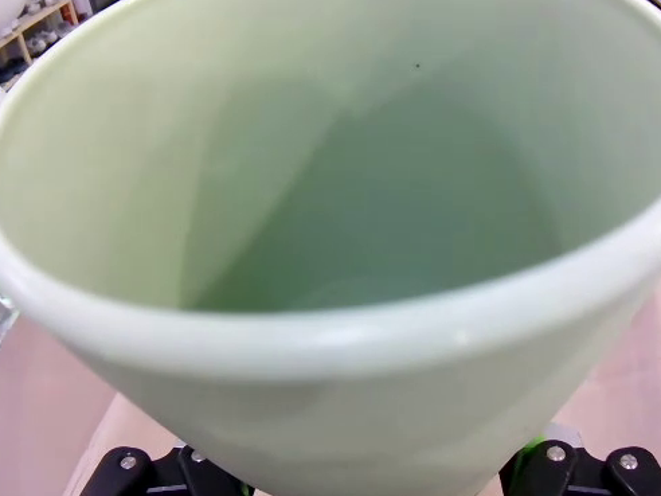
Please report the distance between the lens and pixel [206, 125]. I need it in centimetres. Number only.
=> 11.1
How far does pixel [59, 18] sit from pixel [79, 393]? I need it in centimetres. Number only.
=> 323.7
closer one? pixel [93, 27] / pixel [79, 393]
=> pixel [93, 27]
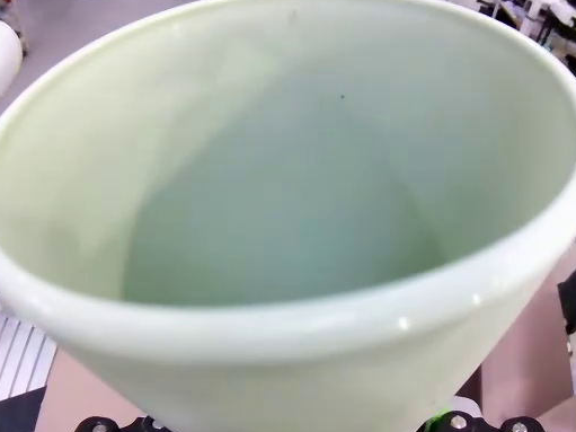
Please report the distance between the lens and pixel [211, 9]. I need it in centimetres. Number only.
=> 10.2
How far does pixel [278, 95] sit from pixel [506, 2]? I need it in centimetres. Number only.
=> 300.5
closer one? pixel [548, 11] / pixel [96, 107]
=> pixel [96, 107]
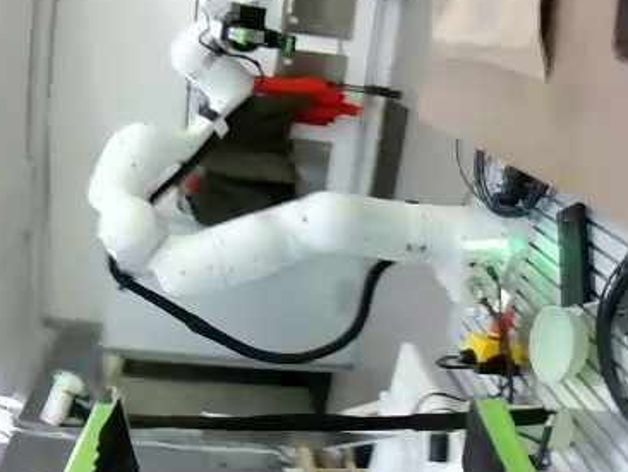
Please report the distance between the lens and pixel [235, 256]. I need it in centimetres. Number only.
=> 97.2
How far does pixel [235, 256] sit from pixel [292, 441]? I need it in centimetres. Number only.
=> 290.0
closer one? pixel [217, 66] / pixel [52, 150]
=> pixel [217, 66]
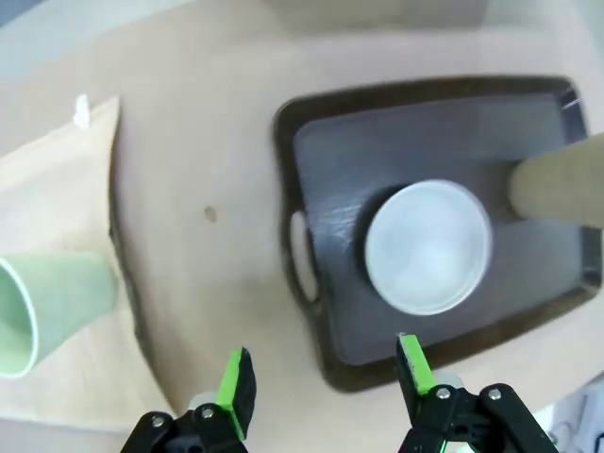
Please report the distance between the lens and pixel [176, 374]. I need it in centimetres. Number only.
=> 32.0
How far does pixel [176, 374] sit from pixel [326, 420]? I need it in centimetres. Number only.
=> 17.6
